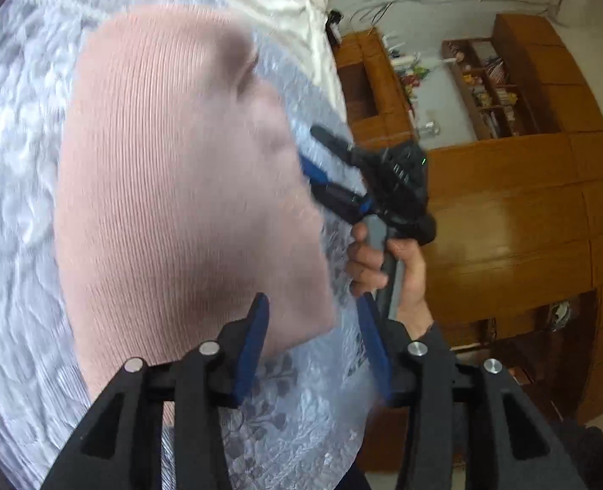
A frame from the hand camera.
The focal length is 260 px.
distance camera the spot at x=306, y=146 15.1 in
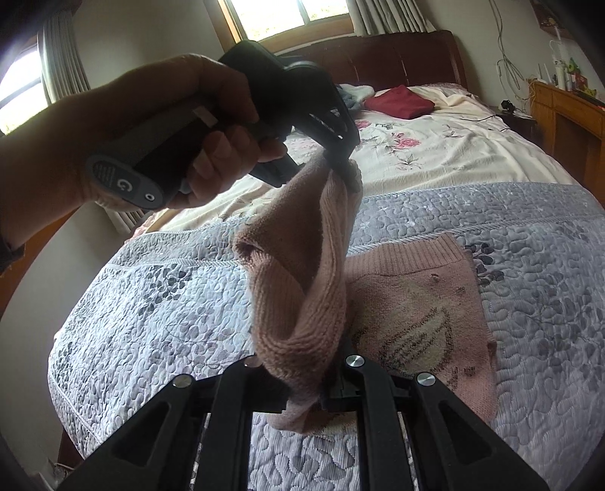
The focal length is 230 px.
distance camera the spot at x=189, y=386 2.5 in
